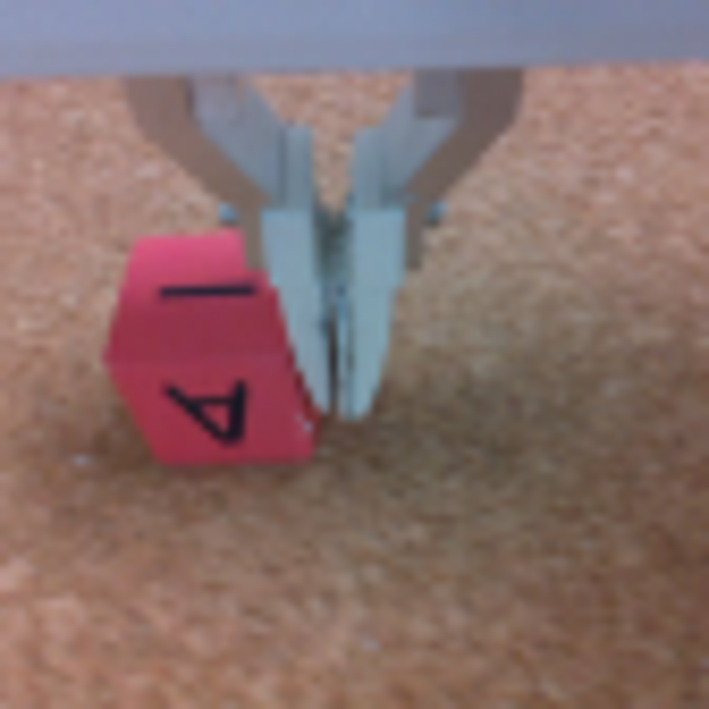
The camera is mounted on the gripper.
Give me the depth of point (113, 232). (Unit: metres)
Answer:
~0.240 m.
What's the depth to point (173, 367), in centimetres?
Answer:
~16.0 cm.
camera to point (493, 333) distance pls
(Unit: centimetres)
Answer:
~21.0 cm.
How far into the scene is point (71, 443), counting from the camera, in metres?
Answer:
~0.198 m.
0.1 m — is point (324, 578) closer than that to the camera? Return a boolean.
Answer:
False
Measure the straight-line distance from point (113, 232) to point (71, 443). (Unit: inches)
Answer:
~2.7 in.
